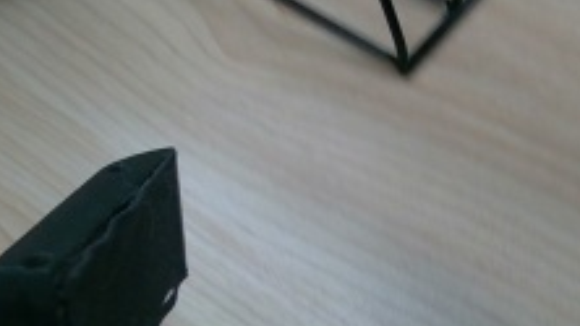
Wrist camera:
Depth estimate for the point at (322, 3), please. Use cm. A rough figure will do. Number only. 20
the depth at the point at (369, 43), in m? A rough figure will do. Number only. 0.19
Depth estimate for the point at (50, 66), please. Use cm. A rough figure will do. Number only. 20
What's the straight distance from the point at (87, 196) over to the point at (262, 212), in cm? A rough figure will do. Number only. 8
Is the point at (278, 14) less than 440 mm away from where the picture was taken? Yes.
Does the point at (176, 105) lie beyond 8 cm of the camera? Yes.
